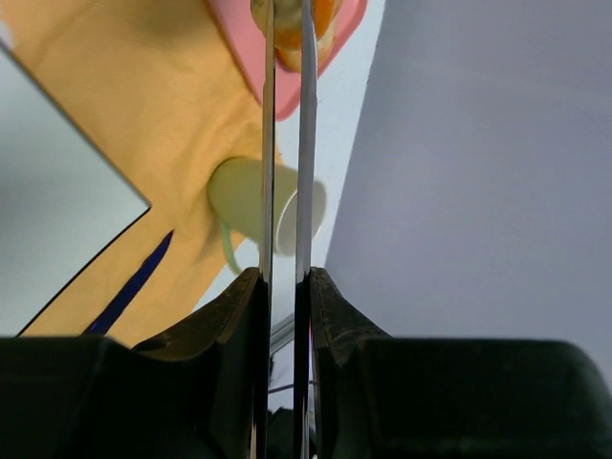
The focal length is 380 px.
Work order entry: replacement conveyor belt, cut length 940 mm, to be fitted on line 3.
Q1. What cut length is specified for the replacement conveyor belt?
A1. 940 mm

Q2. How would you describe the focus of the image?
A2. Somewhat soft and blurry

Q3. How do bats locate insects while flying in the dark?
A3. Many bats use echolocation, emitting sounds and listening for the returning echoes.

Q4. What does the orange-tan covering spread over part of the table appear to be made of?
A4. It appears to be made of fabric.

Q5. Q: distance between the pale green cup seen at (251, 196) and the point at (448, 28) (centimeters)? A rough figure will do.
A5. 42

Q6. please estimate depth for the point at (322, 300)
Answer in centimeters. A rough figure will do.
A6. 11

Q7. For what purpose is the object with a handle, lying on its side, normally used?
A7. Holding drinks

